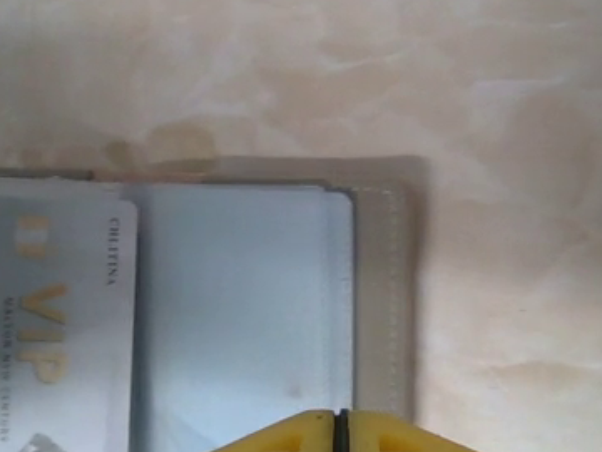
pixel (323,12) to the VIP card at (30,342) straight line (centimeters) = 11.7
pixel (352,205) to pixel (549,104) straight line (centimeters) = 5.3
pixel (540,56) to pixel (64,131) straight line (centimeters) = 14.3
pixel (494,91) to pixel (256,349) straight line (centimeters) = 8.7
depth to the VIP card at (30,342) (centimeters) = 18.3
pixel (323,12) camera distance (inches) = 6.5
